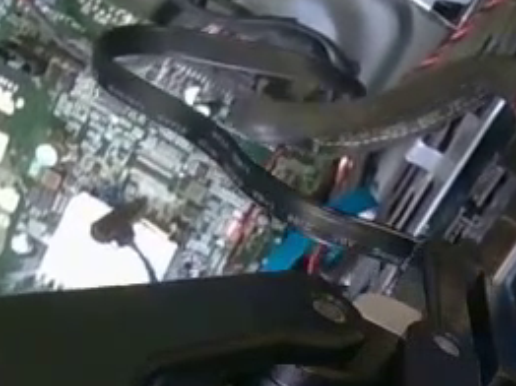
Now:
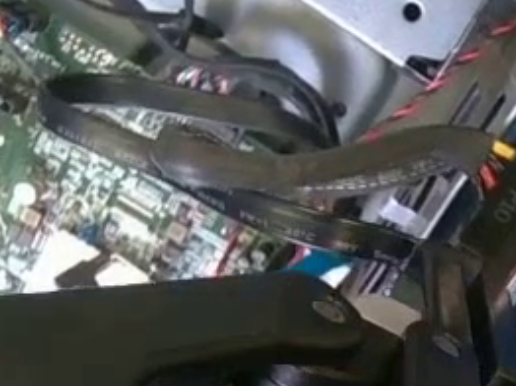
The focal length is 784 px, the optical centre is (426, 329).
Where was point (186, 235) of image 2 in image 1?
[204, 195]
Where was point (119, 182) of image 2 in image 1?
[138, 142]
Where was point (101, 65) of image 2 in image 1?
[121, 25]
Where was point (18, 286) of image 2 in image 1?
[39, 250]
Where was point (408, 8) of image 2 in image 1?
out of view
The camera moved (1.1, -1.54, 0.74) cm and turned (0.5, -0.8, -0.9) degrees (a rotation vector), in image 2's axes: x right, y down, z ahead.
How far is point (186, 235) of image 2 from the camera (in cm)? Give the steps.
In image 1: (204, 195)
Lens distortion: small
Without the rotation = (204, 195) rotated by (-0.5, 0.8, 0.9) degrees = (218, 199)
Shift in y = 199 - 235 = -36 px
Pixels from centre = 199 - 329 = -130 px
Depth = (focal length * move down - pixels from centre * move ahead) / shift = (784 * (-1.54) - (-130) * 0.74) / (-36) = (-1207.36 - (-96.2)) / (-36) = -1111.16 / (-36) = 30.9 cm
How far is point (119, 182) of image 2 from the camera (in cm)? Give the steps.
In image 1: (138, 142)
Lens distortion: small
Without the rotation = (138, 142) rotated by (-0.5, 0.8, 0.9) degrees = (154, 146)
Shift in y = 146 - 182 = -36 px
Pixels from centre = 146 - 329 = -183 px
Depth = (focal length * move down - pixels from centre * move ahead) / shift = (784 * (-1.54) - (-183) * 0.74) / (-36) = (-1207.36 - (-135.42)) / (-36) = -1071.94 / (-36) = 29.8 cm
